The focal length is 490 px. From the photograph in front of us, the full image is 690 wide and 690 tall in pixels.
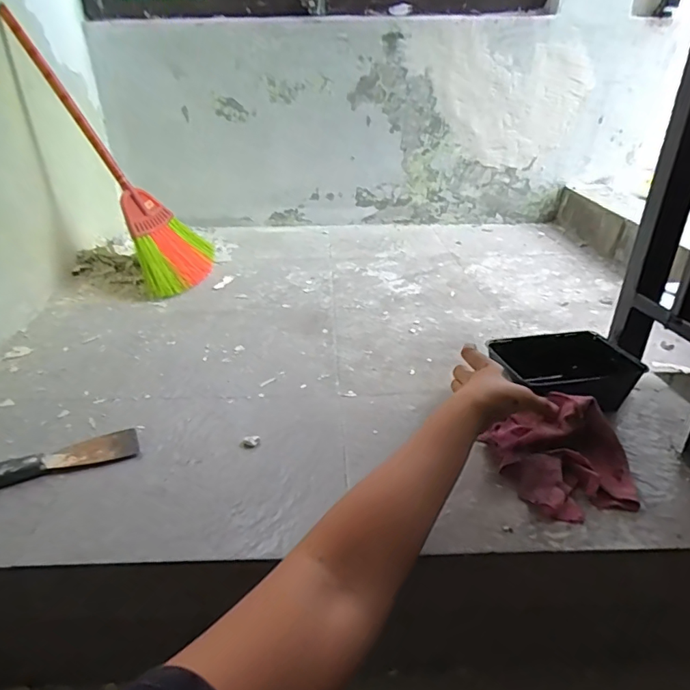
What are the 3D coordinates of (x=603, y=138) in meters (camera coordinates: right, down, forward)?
(0.706, -0.564, 1.369)

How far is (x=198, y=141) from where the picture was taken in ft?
4.298

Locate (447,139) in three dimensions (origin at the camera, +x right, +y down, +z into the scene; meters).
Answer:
(0.280, -0.564, 1.367)

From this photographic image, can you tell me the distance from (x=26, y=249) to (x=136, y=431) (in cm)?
52.4

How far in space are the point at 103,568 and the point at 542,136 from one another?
1.421 m

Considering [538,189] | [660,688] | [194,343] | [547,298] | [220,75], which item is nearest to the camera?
[660,688]

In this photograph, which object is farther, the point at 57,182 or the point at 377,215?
the point at 377,215

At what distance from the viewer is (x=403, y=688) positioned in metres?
0.536

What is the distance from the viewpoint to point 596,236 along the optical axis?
1.235 metres

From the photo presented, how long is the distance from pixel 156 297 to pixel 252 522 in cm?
61.1

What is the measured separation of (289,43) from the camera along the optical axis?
1259 millimetres

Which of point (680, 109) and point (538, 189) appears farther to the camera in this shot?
point (538, 189)

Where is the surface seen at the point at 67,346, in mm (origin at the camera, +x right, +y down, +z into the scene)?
(-447, 2, 787)

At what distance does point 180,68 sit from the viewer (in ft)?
4.046

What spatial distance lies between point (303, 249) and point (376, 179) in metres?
0.327

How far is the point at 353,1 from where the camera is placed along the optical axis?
4.053 feet

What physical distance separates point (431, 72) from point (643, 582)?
1244 mm

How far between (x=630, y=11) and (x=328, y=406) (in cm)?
130.8

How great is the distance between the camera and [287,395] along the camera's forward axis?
0.672 m

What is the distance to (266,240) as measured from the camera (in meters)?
1.356

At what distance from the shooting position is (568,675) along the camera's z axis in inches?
20.08

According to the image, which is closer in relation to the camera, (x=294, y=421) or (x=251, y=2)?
(x=294, y=421)

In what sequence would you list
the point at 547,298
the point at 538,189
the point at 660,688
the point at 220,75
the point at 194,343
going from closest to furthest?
the point at 660,688 < the point at 194,343 < the point at 547,298 < the point at 220,75 < the point at 538,189
